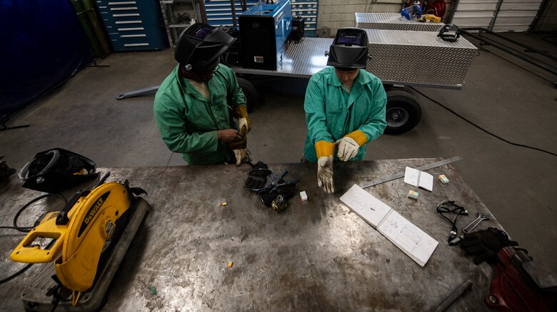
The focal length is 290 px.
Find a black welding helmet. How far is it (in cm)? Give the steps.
Position in the image: (56, 170)
Endpoints: (18, 175), (96, 166)
Apparent span = sqrt((96 - 18)^2 + (175 - 166)^2) = 79 px
Real span: about 34.9 cm
Distance = focal length * real span / apparent span = 290 * 34.9 / 79 = 128.1 cm
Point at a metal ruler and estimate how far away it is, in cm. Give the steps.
Position in the image: (402, 174)
Endpoints: (360, 186), (461, 157)
Apparent span = sqrt((461 - 360)^2 + (186 - 157)^2) = 105 px
Real span: about 48.6 cm
Distance = focal length * real span / apparent span = 290 * 48.6 / 105 = 134.2 cm
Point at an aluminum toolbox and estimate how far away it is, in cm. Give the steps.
Position in the image: (418, 58)
Endpoints: (368, 52), (470, 64)
Apparent span = sqrt((470 - 368)^2 + (64 - 52)^2) = 103 px
Real span: about 81.0 cm
Distance = focal length * real span / apparent span = 290 * 81.0 / 103 = 228.1 cm
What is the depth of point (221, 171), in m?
1.413
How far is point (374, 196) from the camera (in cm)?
127.4
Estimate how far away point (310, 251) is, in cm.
109.2
